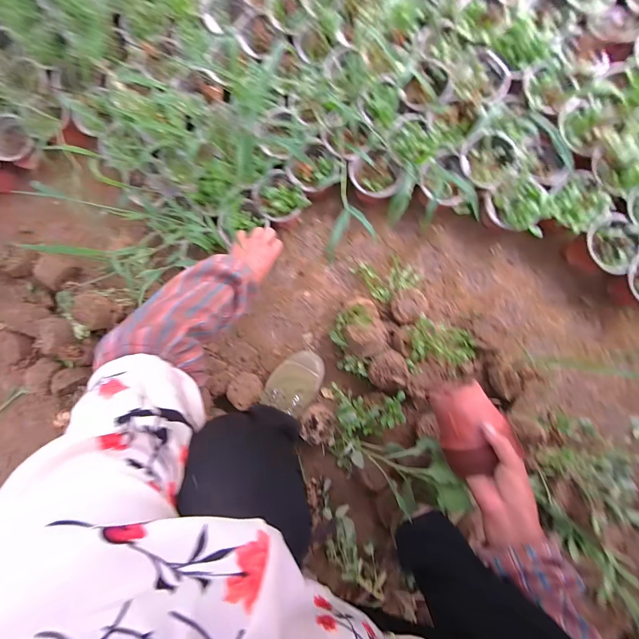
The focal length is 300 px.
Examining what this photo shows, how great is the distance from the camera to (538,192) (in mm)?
535

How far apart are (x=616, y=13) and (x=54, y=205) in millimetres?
1217

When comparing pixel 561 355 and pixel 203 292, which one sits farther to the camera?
pixel 561 355

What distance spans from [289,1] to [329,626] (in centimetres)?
92.8

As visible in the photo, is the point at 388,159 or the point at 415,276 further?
the point at 415,276

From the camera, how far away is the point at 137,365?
10.35 inches

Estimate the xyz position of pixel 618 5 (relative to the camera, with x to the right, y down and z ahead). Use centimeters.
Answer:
(56.6, -59.6, 57.6)

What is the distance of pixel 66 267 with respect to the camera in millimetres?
654

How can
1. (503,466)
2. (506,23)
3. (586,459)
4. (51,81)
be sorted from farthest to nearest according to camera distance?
(51,81) → (506,23) → (586,459) → (503,466)

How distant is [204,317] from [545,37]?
2.519ft

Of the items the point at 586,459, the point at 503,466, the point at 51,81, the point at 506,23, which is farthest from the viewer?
the point at 51,81

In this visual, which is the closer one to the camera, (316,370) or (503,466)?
(503,466)

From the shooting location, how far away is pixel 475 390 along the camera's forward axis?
436 millimetres

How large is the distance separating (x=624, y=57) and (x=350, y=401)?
31.49 inches

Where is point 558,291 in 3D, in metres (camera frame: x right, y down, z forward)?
(0.473, -0.056, 0.601)

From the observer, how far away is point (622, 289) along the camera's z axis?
0.544 meters

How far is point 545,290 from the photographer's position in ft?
1.987

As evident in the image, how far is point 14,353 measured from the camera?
64.5 cm

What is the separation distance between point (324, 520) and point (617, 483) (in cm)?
48.2

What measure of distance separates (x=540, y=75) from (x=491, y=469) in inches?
27.27

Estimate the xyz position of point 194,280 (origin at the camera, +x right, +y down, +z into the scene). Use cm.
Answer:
(-17.8, -5.6, 43.4)

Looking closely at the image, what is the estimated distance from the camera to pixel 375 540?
574 mm

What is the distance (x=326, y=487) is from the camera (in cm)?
60.2
